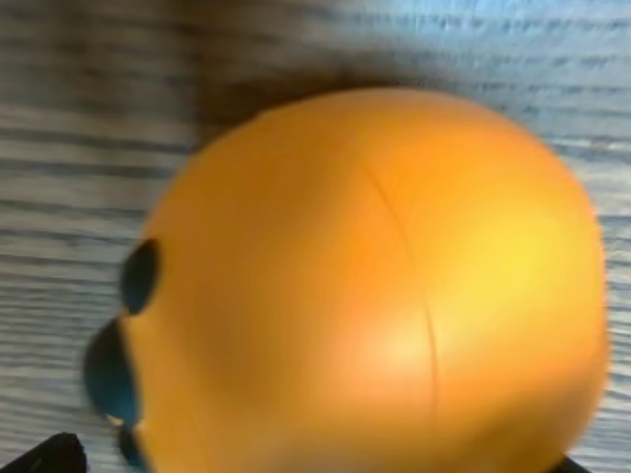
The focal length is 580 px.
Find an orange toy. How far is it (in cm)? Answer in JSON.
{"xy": [366, 341], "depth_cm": 5.7}
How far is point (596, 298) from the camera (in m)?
0.068
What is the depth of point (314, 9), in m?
0.096
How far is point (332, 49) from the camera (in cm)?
9.9
